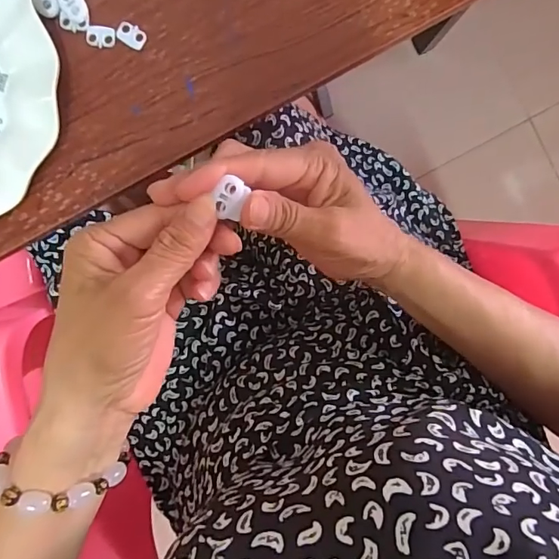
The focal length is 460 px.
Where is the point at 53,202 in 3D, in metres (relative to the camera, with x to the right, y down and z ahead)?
(-0.154, -0.053, 0.316)

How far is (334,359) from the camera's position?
36.8cm

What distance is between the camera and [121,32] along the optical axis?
0.30 metres

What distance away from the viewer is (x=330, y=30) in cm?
30.1

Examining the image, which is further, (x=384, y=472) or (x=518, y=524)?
(x=384, y=472)

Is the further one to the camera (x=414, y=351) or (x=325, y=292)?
(x=325, y=292)

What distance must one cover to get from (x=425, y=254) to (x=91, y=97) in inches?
9.55

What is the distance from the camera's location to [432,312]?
0.30 metres

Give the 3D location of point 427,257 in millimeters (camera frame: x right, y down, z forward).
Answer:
(93, -14, 289)

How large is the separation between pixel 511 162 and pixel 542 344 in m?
0.65

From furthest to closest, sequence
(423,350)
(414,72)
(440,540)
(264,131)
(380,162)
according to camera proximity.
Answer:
(414,72), (380,162), (264,131), (423,350), (440,540)

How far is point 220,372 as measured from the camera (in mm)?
426

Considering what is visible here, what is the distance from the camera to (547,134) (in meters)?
0.82

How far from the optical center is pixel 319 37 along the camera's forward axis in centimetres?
30.2

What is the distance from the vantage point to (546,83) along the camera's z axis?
79.3cm

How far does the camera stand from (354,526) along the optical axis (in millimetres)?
189

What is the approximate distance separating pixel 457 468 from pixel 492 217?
0.77m

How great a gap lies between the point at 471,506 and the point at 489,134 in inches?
31.25

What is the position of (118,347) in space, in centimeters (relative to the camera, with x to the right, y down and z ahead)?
(-7.0, 2.9, 20.4)

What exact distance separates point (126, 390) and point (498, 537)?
0.16 meters

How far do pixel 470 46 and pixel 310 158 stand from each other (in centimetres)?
71.6

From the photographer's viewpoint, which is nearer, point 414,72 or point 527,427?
point 527,427

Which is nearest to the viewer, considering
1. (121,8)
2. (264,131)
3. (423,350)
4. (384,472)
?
(384,472)
